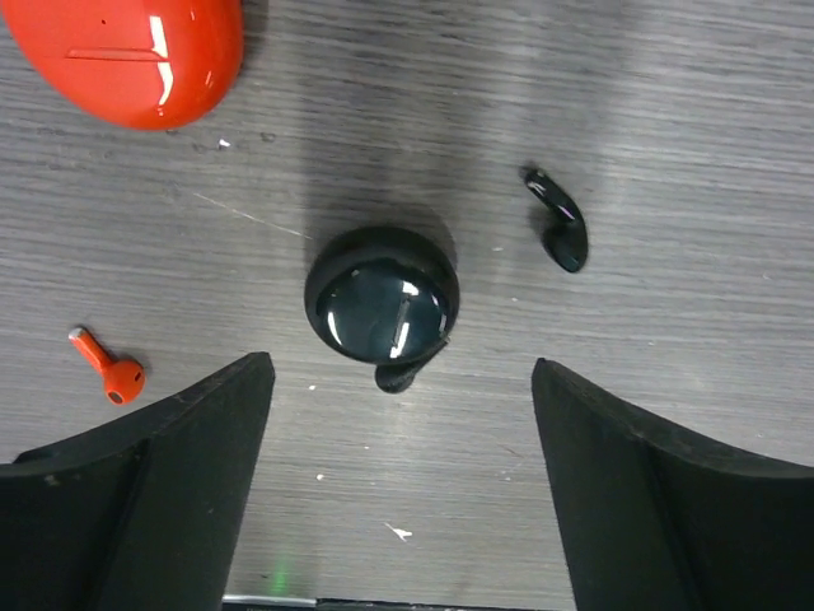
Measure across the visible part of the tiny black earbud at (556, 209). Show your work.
Actual size ≈ 2.9 cm
Opposite edges: (546, 175), (575, 271)
Apparent size = √((575 − 546)² + (271 − 175)²) = 100 px
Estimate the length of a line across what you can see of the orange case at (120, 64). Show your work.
Actual size ≈ 4.3 cm
Opposite edges: (33, 64), (239, 64)
Apparent size = 239 − 33 = 206 px
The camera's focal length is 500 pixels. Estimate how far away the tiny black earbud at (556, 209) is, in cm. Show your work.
Depth = focal length × actual size ÷ apparent size = 500 × 2.9 ÷ 100 = 14.5 cm
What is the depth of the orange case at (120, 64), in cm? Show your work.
Depth = focal length × actual size ÷ apparent size = 500 × 4.3 ÷ 206 = 10.4 cm
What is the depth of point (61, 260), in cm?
16.3
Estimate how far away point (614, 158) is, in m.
0.140
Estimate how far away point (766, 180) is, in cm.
14.4
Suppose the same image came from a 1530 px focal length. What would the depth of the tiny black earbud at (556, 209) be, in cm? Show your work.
Depth = focal length × actual size ÷ apparent size = 1530 × 2.9 ÷ 100 = 44.4 cm
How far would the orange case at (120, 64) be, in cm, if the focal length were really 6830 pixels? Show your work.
Depth = focal length × actual size ÷ apparent size = 6830 × 4.3 ÷ 206 = 142.6 cm
